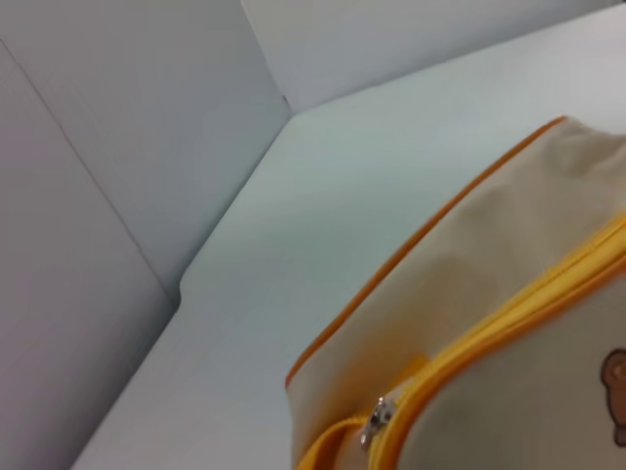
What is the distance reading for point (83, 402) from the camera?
462 millimetres

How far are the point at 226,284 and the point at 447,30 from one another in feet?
1.594

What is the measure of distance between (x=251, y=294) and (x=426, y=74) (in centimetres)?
44.8

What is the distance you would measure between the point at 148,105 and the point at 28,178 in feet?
0.592

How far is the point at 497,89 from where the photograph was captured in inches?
25.61

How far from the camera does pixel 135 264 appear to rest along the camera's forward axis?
541mm

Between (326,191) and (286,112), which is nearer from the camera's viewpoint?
(326,191)

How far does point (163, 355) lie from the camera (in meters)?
0.486

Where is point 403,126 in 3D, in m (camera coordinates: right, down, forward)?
(0.110, -0.127, 0.679)

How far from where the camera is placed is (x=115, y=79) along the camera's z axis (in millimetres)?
568

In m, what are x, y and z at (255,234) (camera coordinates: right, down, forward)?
(-0.052, -0.004, 0.607)

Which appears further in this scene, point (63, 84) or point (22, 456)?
point (63, 84)

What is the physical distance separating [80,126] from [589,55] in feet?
1.655

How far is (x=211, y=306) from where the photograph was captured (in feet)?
1.703

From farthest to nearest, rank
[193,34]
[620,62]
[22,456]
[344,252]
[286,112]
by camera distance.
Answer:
1. [286,112]
2. [193,34]
3. [620,62]
4. [344,252]
5. [22,456]

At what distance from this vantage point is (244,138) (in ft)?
2.512

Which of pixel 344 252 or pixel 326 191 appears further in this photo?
pixel 326 191

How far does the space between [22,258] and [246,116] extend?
0.408 meters

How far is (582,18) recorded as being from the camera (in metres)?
0.714

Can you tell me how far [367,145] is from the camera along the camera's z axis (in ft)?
2.232

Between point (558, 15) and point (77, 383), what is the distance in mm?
700

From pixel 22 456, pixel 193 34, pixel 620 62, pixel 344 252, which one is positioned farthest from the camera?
pixel 193 34

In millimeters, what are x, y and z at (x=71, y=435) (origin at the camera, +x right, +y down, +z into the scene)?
(-174, 146, 446)
